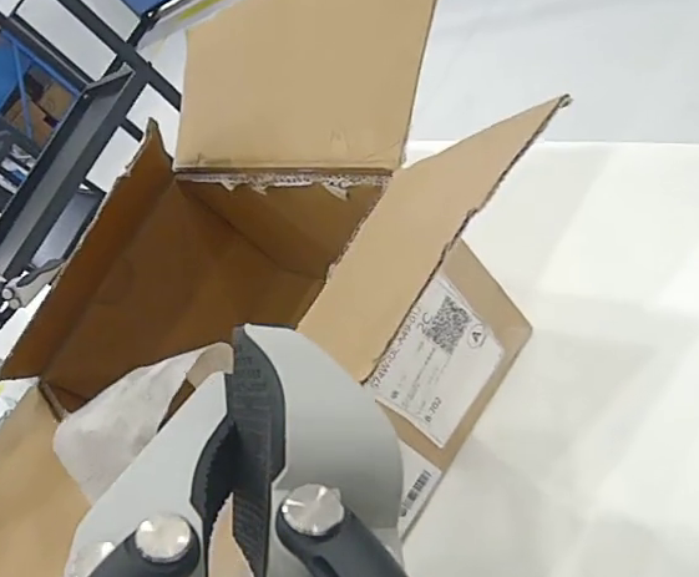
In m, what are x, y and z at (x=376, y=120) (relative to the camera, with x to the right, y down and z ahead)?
(0.012, -0.085, 0.333)

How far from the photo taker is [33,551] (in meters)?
0.33

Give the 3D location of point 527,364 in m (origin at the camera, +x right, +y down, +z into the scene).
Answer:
(0.110, 0.053, 0.398)

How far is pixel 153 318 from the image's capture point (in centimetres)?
55.6

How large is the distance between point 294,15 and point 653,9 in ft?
4.30

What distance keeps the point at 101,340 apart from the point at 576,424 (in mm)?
396

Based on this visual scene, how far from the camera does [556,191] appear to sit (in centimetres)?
46.3

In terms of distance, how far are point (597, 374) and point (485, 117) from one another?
1329 millimetres

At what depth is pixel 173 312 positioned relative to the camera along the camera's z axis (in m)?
0.57

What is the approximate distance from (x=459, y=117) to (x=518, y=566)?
1.47 metres

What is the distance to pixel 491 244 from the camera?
472 mm

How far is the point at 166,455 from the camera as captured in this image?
9.6cm

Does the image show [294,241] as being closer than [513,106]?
Yes

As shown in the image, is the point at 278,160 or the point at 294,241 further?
the point at 294,241

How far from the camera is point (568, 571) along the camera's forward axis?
0.32 metres

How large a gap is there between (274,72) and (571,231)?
0.748 ft

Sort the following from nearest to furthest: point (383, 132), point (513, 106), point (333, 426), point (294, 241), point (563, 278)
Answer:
point (333, 426), point (383, 132), point (563, 278), point (294, 241), point (513, 106)

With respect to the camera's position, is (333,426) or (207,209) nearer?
(333,426)

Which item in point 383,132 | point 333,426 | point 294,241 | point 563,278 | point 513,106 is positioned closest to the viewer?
point 333,426

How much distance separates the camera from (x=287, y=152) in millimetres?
400

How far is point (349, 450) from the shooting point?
0.10 meters

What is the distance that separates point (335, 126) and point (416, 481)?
0.723 ft

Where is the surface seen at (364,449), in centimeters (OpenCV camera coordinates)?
(0.2, 2.7, 9.7)
